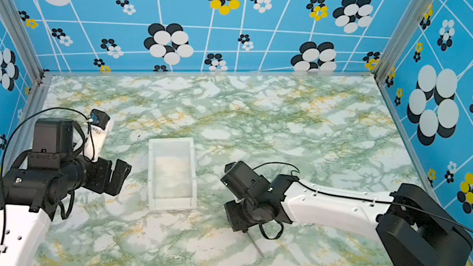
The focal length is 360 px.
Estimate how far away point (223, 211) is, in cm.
92.1
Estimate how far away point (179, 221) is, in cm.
90.5
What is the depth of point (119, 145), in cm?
105.2
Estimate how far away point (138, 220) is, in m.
0.91
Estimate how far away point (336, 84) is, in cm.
119.5
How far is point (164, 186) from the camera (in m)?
0.96
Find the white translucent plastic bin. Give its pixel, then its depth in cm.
(172, 175), 98.2 cm
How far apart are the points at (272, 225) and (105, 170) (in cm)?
46.9
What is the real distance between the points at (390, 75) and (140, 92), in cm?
84.0
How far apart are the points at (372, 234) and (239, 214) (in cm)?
33.9
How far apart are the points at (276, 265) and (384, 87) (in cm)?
76.8
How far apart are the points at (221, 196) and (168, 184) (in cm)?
14.5
